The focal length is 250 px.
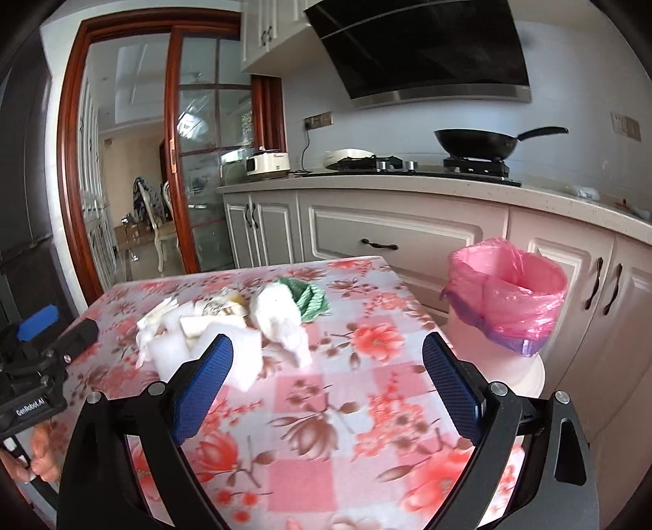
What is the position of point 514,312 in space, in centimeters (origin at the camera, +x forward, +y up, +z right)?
(27.5, -5.9, 26.0)

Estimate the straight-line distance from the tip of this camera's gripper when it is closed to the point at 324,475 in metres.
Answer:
0.144

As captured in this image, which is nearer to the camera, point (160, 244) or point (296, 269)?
point (296, 269)

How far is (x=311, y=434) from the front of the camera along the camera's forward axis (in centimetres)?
20.5

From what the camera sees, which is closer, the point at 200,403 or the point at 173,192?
the point at 200,403

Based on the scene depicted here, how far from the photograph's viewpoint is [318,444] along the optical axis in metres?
0.194

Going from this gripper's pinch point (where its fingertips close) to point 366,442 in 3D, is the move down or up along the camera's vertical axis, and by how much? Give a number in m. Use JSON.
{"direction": "down", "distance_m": 0.124}

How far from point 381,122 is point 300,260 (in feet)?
2.793

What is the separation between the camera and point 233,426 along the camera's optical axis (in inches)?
8.30

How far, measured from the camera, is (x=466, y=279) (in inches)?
13.49

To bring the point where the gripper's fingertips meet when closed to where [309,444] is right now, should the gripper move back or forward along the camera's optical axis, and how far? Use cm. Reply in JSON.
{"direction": "forward", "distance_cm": 6.6}

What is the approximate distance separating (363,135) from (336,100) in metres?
0.321

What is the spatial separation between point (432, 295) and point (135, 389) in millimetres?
720

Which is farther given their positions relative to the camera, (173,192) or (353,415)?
(173,192)

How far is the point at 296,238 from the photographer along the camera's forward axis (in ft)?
3.429

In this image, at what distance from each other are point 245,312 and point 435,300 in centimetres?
52.9

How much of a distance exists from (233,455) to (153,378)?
17.4cm

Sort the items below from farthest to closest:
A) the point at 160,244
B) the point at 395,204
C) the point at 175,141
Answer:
the point at 160,244
the point at 175,141
the point at 395,204

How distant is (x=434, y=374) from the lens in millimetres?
96

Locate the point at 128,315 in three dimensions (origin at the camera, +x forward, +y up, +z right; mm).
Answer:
(416, -100, -433)

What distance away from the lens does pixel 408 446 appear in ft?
0.596

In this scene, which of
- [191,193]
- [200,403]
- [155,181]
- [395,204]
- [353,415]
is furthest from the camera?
[155,181]

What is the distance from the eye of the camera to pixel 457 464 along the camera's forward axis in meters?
0.150

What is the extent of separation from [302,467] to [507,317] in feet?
1.041

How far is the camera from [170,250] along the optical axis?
2.729m

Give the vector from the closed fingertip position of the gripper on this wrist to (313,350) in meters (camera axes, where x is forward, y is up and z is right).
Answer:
(0.194, -0.071, -0.019)

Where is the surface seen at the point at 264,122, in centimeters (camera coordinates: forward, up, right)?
(162.4, 111.4, -47.4)
